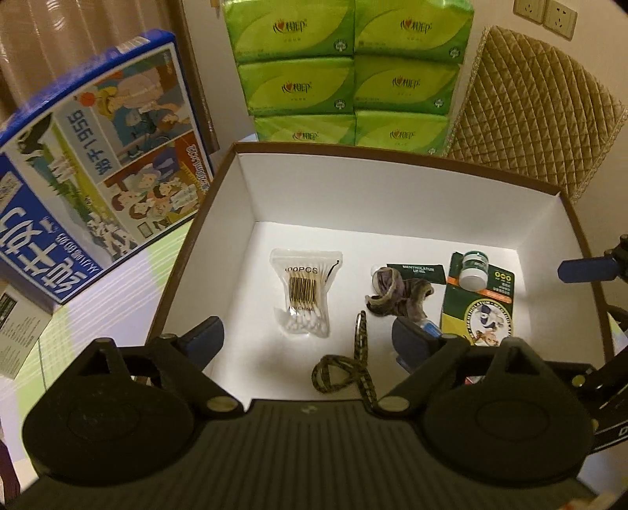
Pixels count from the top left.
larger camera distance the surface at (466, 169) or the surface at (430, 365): The surface at (466, 169).
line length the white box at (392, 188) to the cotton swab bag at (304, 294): 132 millimeters.
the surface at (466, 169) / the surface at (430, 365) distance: 222 millimeters.
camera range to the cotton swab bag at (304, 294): 264 millimeters.
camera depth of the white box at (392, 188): 273 millimeters.
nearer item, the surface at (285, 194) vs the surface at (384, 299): The surface at (384, 299).
